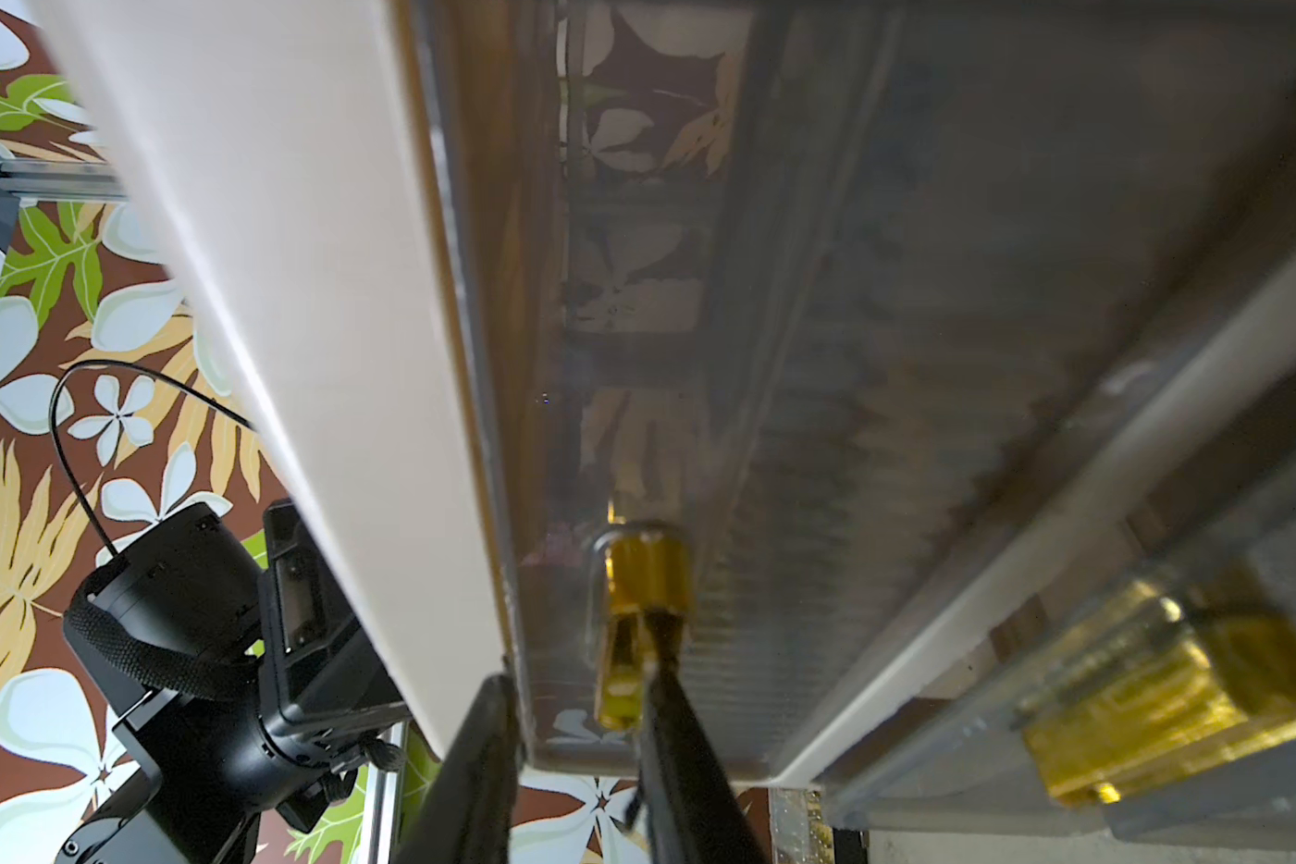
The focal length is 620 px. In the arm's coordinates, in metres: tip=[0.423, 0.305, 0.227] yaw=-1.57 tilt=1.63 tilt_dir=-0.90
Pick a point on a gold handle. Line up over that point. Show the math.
Gold handle: pixel (635, 613)
Where the gripper would land: (603, 709)
Error right in the picture ~ 0.012 m
Error up in the picture ~ -0.015 m (measured in the arm's xy plane; from this camera angle, the point appears above the landing spot)
Picture right, in the arm's axes = (cos(yaw), sin(yaw)) = (cos(-1.57), sin(-1.57)) = (0.001, -1.000)
Picture up, in the arm's axes = (-sin(yaw), cos(yaw)) = (1.000, 0.001)
Move = error right * picture right + error up * picture up = 0.012 * (0.001, -1.000) + (-0.015) * (1.000, 0.001) = (-0.015, -0.012) m
Goal = tip + move = (0.423, 0.305) + (-0.015, -0.012) = (0.408, 0.293) m
Length of the move = sqrt((-0.015)**2 + (-0.012)**2) = 0.019 m
Lined up already (within 0.02 m)? 0.019 < 0.02, so yes
